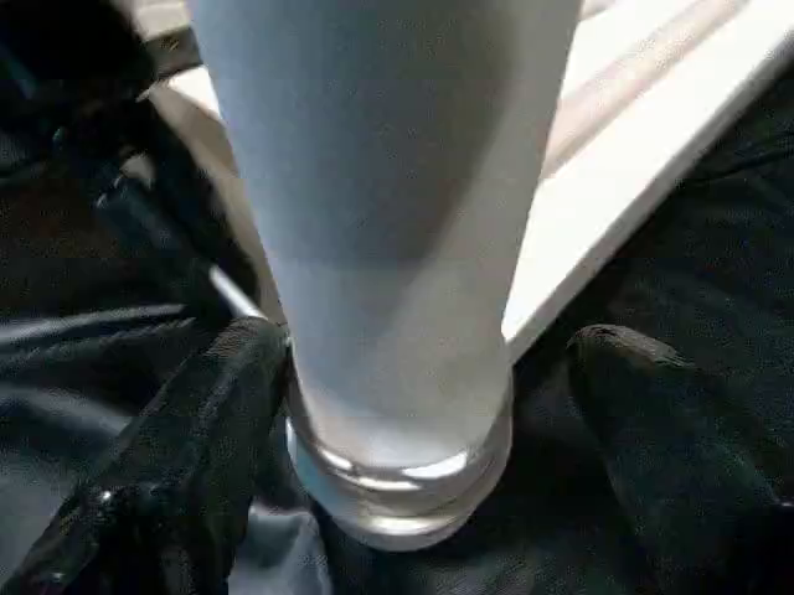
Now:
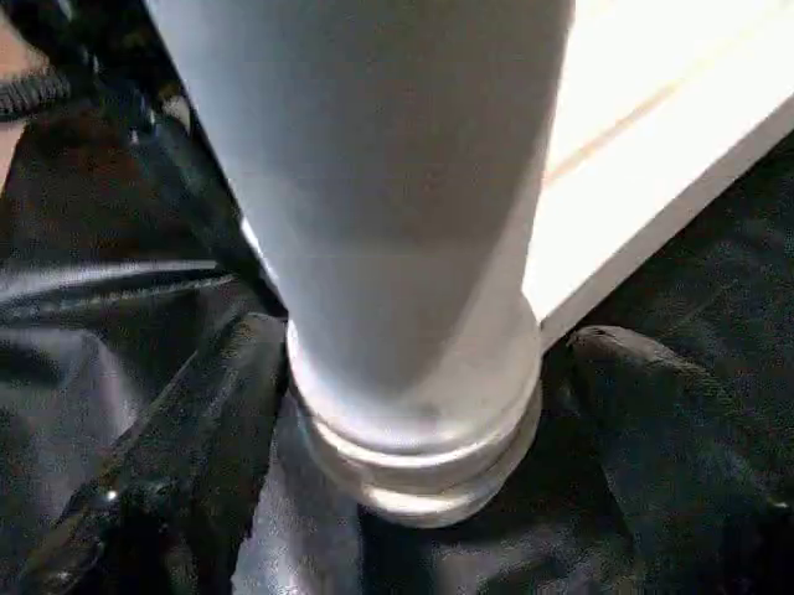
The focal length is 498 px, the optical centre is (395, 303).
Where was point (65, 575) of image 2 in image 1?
on the gripper
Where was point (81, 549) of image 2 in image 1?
on the gripper
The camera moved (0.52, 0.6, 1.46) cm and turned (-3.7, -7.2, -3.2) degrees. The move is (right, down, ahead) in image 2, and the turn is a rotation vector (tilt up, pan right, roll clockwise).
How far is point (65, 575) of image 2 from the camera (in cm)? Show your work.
Same point in image 1: it moves with the camera, so can't triangulate
Depth ~ 5.5 cm
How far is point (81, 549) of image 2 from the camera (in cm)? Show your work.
Same point in image 1: it moves with the camera, so can't triangulate
Depth ~ 5.6 cm
